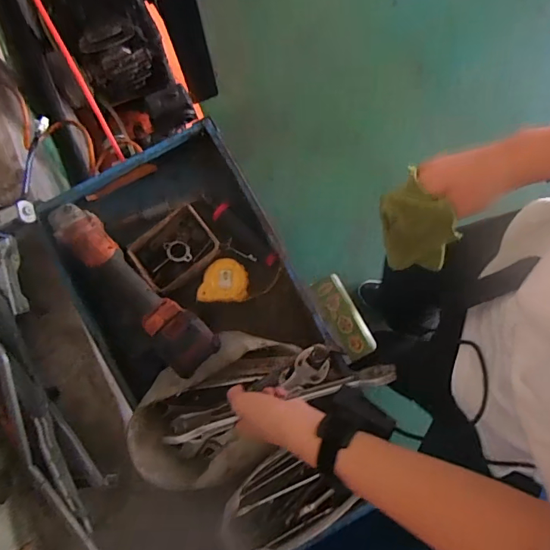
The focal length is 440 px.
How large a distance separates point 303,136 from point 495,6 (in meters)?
0.854

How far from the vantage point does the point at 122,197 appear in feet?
2.556

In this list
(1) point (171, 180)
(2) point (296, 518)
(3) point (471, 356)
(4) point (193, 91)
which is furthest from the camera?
(4) point (193, 91)

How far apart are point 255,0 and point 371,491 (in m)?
1.722

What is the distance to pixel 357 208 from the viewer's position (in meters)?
1.805

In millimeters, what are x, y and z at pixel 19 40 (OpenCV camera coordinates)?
(-609, -559, 1059)

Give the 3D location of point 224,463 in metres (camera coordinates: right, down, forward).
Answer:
(-0.071, 0.265, 0.621)

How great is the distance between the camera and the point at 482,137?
1778 mm

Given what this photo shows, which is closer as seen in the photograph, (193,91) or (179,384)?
(179,384)

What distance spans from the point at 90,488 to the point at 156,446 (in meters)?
0.131

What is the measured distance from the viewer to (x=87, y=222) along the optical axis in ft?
2.269

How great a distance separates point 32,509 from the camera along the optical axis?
68.2 cm

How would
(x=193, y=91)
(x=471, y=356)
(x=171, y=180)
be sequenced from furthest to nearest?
(x=193, y=91) > (x=171, y=180) > (x=471, y=356)

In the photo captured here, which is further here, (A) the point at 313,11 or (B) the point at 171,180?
(A) the point at 313,11

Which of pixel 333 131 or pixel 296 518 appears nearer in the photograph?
pixel 296 518

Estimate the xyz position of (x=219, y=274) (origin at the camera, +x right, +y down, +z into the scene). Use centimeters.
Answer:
(-9.2, 0.0, 73.3)

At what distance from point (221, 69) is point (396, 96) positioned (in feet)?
2.284

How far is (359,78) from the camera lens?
5.781ft

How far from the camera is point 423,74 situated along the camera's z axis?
1733 mm

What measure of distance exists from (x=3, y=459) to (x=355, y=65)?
1.703 meters

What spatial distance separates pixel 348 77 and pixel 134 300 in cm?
143.2

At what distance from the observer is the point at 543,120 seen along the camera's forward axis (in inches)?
68.31

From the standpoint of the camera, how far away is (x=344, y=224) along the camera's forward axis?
179.0cm
